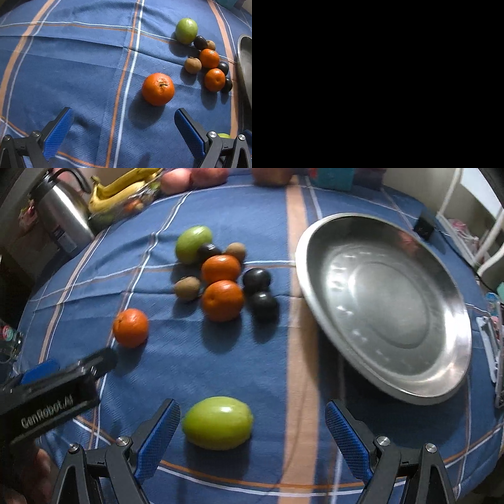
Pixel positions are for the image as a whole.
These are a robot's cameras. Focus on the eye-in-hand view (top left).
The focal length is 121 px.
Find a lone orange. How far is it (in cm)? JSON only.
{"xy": [158, 88], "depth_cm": 12.8}
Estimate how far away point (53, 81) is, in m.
0.158
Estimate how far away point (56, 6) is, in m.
0.223
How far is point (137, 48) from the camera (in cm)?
18.0
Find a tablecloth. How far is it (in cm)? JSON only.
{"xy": [81, 56], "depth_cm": 17.4}
